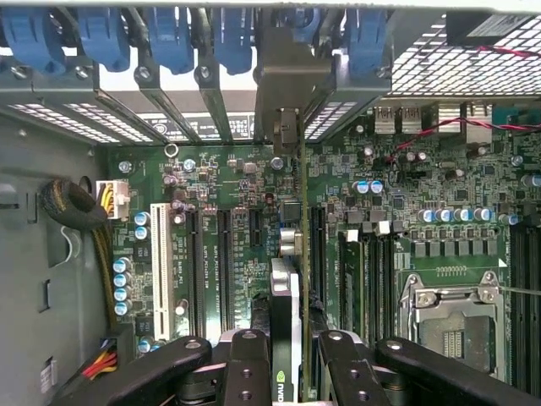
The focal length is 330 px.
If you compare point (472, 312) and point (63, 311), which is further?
point (472, 312)

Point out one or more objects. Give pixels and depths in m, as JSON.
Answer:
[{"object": "gpu", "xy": [285, 309], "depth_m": 0.129}, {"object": "motherboard", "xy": [237, 194], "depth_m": 0.223}]

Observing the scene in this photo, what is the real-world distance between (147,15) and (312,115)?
80 mm

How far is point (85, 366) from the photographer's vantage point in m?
0.18

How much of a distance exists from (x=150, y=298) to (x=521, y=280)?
258 mm

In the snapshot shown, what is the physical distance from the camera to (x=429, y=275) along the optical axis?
23.0cm

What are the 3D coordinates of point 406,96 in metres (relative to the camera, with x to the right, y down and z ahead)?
(0.080, -0.065, 0.194)

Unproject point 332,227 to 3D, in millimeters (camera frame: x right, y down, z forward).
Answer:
(43, 14, 226)

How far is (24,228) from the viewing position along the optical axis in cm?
14.7

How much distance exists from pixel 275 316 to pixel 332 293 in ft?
0.34

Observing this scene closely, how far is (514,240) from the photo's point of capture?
0.23 meters

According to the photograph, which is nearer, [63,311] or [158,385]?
[158,385]

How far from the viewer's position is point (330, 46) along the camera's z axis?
4.53 inches

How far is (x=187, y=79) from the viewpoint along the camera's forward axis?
114 millimetres

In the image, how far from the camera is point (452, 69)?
0.15 meters

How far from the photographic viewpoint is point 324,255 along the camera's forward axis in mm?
222

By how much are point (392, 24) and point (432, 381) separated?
10.9cm

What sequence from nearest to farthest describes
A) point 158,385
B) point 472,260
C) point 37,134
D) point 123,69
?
point 158,385
point 123,69
point 37,134
point 472,260
